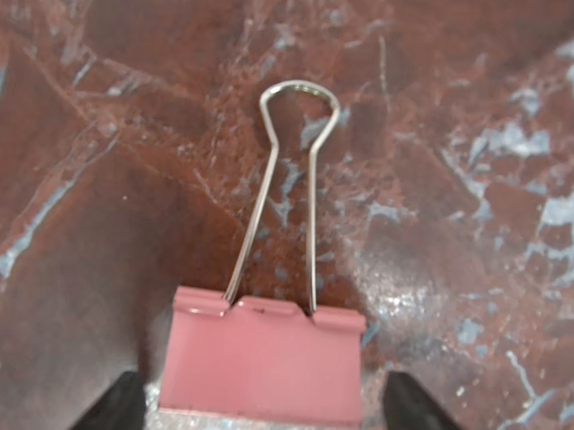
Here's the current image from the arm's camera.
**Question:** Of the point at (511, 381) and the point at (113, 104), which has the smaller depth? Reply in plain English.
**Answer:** The point at (113, 104), by the look of it.

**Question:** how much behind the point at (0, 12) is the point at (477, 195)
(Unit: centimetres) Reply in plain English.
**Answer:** Depth difference is 2.7 centimetres.

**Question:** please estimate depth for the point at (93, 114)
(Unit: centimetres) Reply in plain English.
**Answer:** The camera is 8.1 centimetres from the point at (93, 114).

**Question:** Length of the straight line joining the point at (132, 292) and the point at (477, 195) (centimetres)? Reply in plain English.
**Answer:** Just about 10.0 centimetres.

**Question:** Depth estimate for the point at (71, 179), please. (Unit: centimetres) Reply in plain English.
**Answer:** The depth is 8.4 centimetres.

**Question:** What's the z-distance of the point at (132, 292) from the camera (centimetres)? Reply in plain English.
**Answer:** 9.4 centimetres, roughly.

